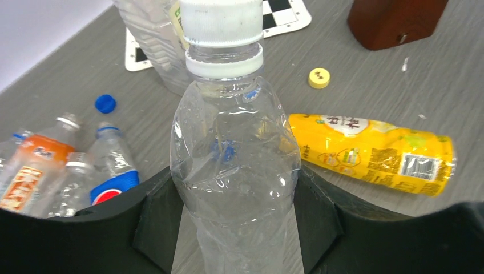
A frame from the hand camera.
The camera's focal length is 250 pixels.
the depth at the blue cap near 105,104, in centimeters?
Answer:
Somewhere near 39.4 cm.
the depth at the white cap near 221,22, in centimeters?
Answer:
Somewhere near 7.9 cm.
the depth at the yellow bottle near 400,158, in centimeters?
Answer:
Somewhere near 24.7 cm.
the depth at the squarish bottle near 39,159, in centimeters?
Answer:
Somewhere near 31.1 cm.
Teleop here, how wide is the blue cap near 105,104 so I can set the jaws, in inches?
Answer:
Looks like 1.2 in.
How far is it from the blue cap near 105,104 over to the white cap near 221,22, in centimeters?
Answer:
It's about 38.1 cm.
